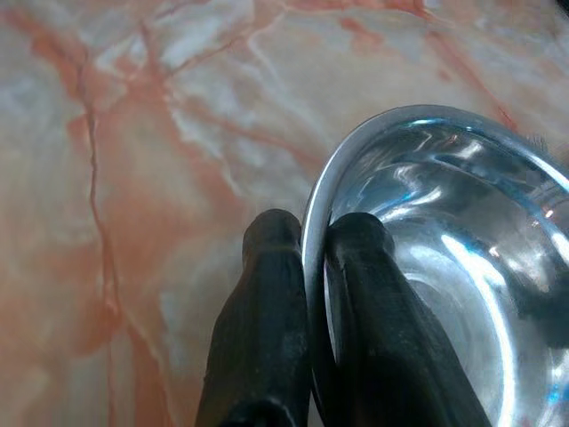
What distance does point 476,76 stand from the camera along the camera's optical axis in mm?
271

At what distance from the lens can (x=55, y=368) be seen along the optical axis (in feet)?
0.421

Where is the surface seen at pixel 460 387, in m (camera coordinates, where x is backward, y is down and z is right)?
(-0.054, 0.026, 0.026)

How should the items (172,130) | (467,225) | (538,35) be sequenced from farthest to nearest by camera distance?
(538,35) > (172,130) > (467,225)

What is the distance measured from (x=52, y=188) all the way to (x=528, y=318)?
210 millimetres

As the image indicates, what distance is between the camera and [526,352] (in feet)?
0.449

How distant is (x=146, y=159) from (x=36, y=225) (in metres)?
0.056

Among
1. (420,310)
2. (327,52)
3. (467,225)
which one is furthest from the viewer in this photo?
(327,52)

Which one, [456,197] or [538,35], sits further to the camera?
[538,35]

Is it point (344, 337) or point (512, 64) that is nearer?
point (344, 337)

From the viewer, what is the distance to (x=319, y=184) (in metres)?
0.093

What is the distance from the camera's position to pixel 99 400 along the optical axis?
125mm

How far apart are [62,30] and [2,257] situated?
0.511 ft

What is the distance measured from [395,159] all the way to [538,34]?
0.311 meters

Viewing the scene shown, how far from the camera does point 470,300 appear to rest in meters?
0.145

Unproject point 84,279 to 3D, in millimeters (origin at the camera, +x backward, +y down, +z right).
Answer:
(-146, 26, -82)

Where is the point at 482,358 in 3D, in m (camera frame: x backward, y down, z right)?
(-0.139, 0.055, 0.075)

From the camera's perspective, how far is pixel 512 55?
0.298m

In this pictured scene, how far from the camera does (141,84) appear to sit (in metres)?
0.209

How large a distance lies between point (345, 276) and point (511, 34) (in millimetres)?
354

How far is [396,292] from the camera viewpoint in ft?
0.215

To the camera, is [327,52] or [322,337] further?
[327,52]

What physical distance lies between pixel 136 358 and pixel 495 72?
1.015 feet
